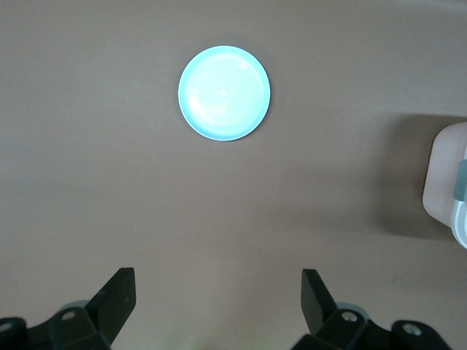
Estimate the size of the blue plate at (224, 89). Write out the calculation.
Physical span ≈ 18.4 cm
Edge pixels: (224, 46), (224, 140)
Apparent span = 140 − 46 = 94 px
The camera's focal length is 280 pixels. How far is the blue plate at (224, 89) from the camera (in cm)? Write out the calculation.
Depth = focal length × physical span ÷ apparent span = 280 × 18.4 ÷ 94 = 54.8 cm
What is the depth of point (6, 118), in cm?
62.1
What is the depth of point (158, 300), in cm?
66.8
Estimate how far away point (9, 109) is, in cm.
61.7
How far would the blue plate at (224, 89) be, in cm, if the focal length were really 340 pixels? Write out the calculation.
Depth = focal length × physical span ÷ apparent span = 340 × 18.4 ÷ 94 = 66.6 cm
